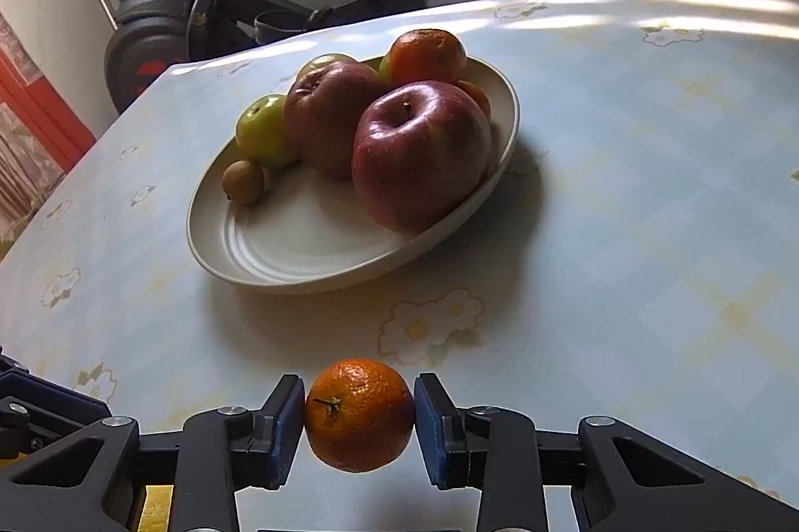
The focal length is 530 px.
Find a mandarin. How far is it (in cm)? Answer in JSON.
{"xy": [359, 425], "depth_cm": 12.9}
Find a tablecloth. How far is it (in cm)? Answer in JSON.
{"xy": [701, 279], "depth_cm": 17.7}
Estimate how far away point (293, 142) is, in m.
0.29
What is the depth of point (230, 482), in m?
0.07
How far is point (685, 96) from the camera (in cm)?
24.4
